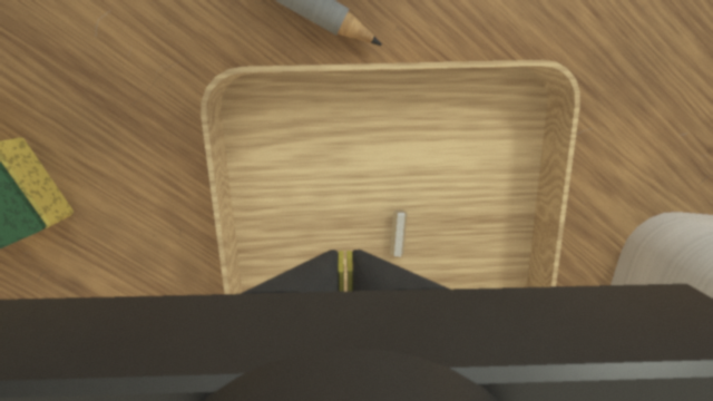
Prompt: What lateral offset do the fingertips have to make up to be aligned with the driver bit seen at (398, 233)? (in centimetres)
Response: right by 3.7

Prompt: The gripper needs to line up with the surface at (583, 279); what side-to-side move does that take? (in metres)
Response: right by 0.182

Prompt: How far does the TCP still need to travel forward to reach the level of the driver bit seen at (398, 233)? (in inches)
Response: 4.3

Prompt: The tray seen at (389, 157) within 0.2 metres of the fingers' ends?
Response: yes

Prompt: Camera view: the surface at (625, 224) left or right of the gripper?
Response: right

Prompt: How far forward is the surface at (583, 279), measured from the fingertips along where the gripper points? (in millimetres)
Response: 126

